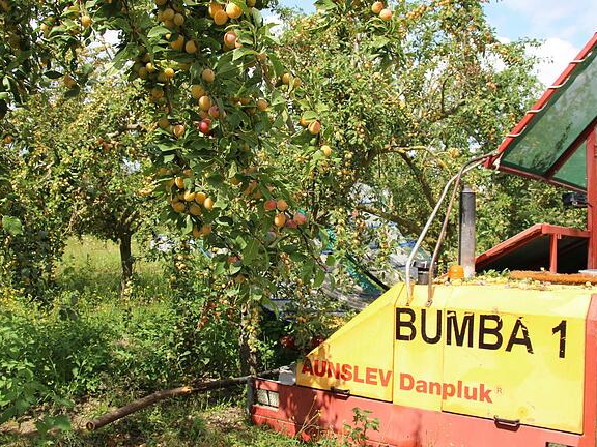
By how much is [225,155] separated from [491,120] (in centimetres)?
574

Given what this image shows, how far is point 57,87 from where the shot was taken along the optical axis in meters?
7.31

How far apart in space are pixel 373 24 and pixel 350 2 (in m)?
0.23

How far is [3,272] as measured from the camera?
5.93m

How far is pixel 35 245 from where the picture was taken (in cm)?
398

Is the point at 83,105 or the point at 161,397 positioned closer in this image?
the point at 161,397

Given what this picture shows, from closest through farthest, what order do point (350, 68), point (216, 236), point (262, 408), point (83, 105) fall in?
1. point (216, 236)
2. point (262, 408)
3. point (350, 68)
4. point (83, 105)

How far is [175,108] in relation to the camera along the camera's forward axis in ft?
10.9

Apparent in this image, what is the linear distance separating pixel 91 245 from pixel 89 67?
13.2m

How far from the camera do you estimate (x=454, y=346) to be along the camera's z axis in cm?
382

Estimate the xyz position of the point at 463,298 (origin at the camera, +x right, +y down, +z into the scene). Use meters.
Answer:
(0.96, 0.44, 3.85)

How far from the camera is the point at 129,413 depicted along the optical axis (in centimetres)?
480

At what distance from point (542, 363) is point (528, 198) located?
5195 millimetres

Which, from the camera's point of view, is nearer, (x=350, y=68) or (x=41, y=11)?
(x=41, y=11)

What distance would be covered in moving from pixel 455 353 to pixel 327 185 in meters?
2.48

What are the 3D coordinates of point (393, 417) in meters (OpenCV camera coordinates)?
(0.58, 1.18, 4.04)

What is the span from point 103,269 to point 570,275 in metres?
10.5

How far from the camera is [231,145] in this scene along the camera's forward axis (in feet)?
9.15

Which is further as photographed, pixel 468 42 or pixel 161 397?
pixel 468 42

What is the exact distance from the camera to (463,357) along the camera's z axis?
379 centimetres

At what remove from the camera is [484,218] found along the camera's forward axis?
23.9ft

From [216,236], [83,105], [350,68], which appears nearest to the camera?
[216,236]

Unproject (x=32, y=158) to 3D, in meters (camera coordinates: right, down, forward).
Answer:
(-2.05, -0.50, 5.18)
